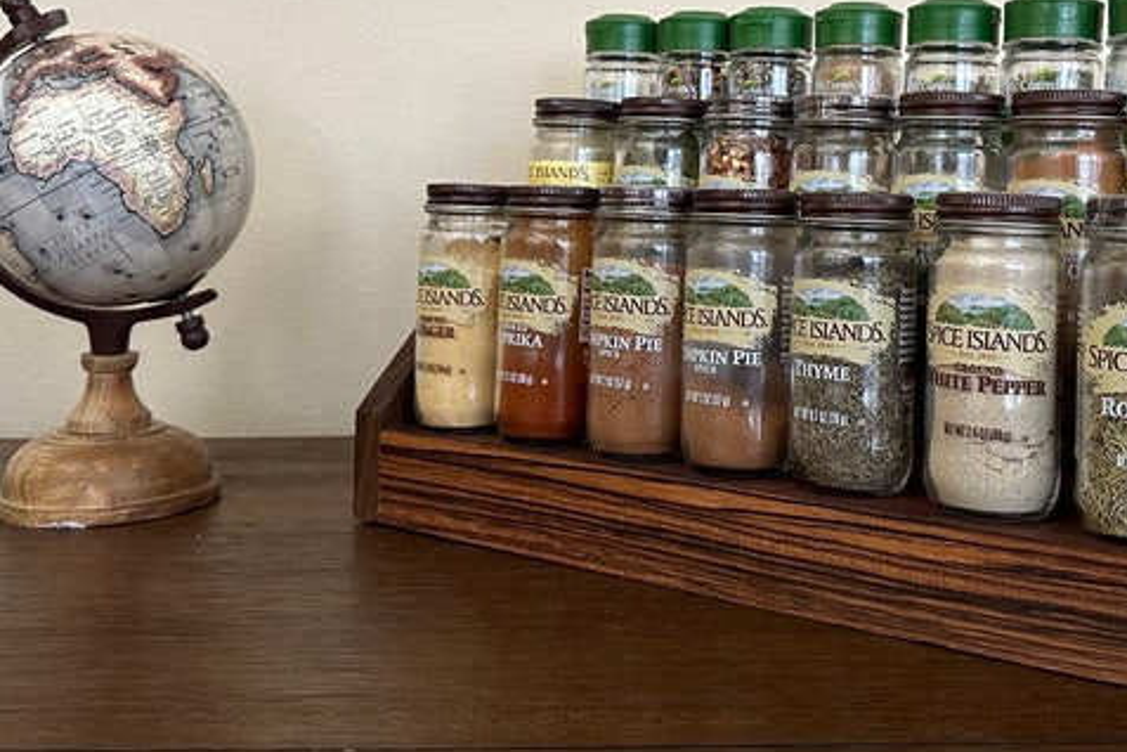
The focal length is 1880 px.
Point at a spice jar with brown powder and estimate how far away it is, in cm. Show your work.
Position in the image: (738, 329)
Endpoints: (731, 469), (743, 190)
Span in the image = √((743 − 731)² + (469 − 190)²) = 279 px
Physical span ≈ 10.4 cm
Distance from the camera = focal length × physical span ÷ span in the image = 1880 × 10.4 ÷ 279 = 70.1 cm
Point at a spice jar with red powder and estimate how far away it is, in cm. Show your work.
Position in the image: (544, 313)
Endpoints: (537, 438), (549, 185)
Span in the image = √((549 − 537)² + (438 − 185)²) = 253 px
Physical span ≈ 10.1 cm
Distance from the camera = focal length × physical span ÷ span in the image = 1880 × 10.1 ÷ 253 = 75.1 cm
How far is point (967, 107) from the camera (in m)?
0.709
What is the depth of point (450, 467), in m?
0.753
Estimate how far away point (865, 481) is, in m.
0.674
